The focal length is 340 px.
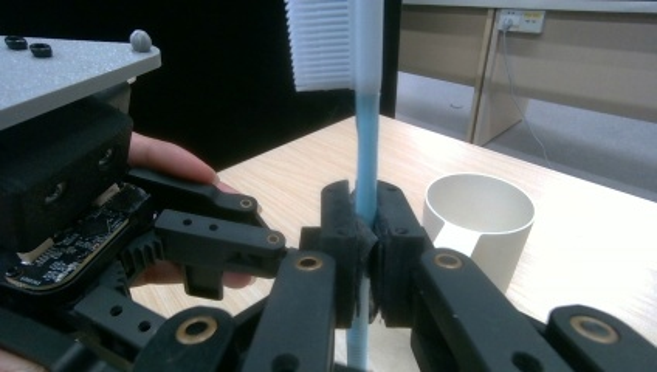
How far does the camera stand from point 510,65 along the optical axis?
139.8 centimetres

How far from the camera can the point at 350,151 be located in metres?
0.512

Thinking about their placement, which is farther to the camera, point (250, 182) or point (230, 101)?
point (230, 101)

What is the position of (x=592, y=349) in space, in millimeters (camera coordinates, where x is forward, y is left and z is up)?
(49, -39, -24)

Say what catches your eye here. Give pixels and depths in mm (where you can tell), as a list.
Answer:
- cup (481, 225)
- white bristles (321, 42): 78 mm
- blue handle (368, 155)

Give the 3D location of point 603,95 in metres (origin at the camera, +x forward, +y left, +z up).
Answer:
(1.250, -1.031, 0.338)

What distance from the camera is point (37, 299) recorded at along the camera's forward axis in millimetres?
95

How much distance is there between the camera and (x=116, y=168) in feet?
0.420

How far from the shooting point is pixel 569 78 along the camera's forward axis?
4.235 feet

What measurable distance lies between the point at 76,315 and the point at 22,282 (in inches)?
0.71

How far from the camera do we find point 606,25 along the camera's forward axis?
1.153m

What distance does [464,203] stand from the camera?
0.934 feet

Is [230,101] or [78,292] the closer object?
[78,292]

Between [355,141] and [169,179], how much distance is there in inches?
16.26

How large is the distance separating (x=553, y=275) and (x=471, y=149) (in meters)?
0.236

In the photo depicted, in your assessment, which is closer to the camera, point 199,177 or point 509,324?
point 509,324

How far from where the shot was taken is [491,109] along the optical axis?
1584 millimetres

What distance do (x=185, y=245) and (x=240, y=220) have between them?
0.024 metres
